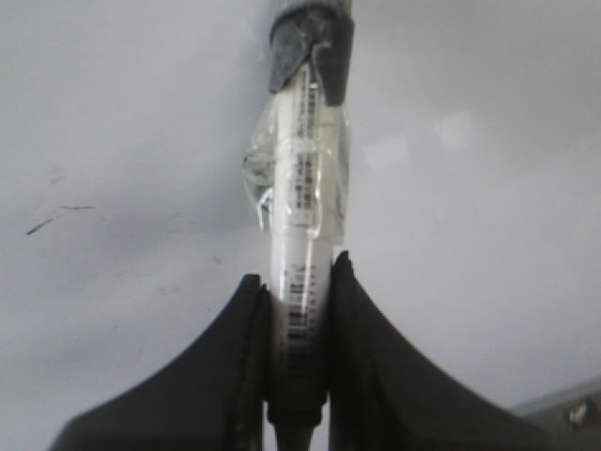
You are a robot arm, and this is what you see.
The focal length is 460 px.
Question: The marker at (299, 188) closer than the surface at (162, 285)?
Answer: yes

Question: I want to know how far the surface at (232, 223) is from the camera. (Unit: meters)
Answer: 0.174

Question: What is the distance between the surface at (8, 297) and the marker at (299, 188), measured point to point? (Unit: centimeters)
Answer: 13.4

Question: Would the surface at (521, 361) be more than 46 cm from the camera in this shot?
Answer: no

